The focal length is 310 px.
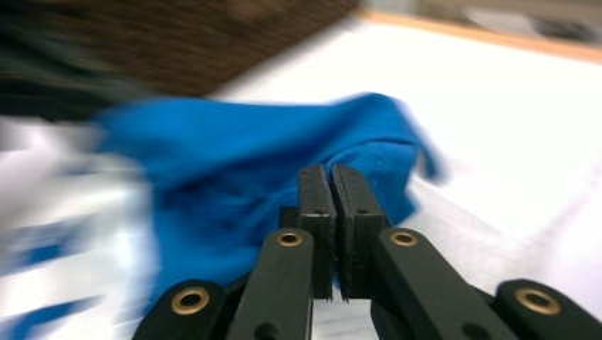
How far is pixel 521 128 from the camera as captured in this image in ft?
0.77

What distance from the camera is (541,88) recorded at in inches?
10.60

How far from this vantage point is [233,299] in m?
0.06

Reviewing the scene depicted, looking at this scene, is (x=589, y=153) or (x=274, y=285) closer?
(x=274, y=285)

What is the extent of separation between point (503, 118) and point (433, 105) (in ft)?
0.17

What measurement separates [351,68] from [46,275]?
0.970 feet

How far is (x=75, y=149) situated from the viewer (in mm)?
259

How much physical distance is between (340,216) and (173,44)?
0.789 feet

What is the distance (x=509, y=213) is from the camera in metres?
0.18

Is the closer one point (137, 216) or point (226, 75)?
point (137, 216)

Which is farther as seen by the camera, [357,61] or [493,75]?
[357,61]

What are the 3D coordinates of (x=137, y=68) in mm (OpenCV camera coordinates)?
(-130, -80, 243)

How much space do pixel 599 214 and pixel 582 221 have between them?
0.043 feet

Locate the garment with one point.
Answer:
[234, 163]

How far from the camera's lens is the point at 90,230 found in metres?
0.20

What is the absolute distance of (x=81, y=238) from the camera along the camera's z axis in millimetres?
191

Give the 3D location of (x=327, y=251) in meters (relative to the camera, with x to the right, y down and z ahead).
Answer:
(0.007, 0.021, 0.079)

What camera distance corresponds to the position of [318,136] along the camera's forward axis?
0.13 m
